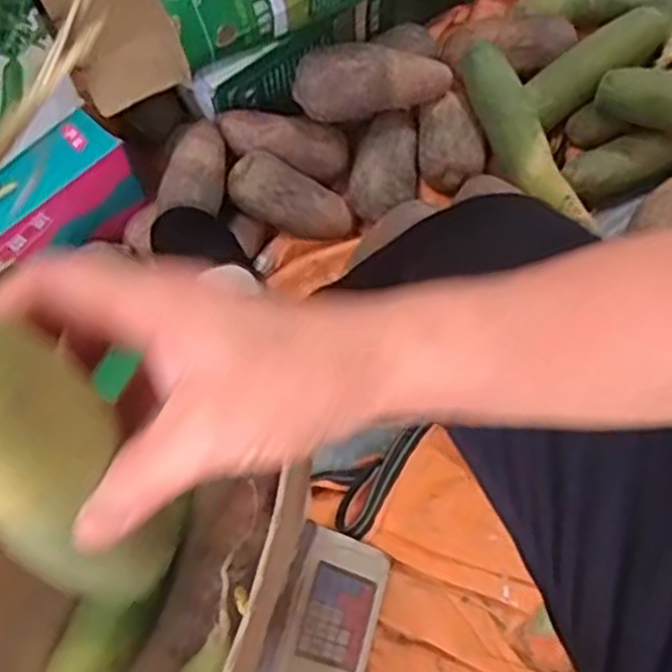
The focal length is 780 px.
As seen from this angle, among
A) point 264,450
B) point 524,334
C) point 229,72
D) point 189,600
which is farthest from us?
point 229,72

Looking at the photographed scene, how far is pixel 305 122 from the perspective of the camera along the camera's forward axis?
83.4 centimetres

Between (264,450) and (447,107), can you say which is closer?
(264,450)

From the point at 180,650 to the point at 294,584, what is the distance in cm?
10.6

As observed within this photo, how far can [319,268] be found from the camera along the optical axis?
0.828 m

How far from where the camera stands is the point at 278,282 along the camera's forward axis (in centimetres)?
80.9

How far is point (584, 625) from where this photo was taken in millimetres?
428

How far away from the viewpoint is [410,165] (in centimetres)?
85.3

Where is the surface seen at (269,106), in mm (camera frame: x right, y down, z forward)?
(-72, -249, 844)

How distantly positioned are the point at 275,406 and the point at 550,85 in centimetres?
71.7

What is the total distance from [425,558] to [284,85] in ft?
1.703

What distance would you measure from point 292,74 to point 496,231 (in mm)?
515

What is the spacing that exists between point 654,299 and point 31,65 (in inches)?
24.20

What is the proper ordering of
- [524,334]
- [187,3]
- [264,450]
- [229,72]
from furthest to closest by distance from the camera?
[229,72] > [187,3] > [524,334] > [264,450]

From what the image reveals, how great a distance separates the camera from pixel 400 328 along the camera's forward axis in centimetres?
25.5

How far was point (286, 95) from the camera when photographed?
85.6 cm

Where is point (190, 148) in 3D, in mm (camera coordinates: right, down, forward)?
(-145, -187, 774)

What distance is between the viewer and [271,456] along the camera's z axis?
247mm

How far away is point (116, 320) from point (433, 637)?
1.808 feet

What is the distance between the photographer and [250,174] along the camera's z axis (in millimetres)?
784

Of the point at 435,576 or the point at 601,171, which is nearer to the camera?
the point at 435,576

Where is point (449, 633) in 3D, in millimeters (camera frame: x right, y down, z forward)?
(103, 269, 700)
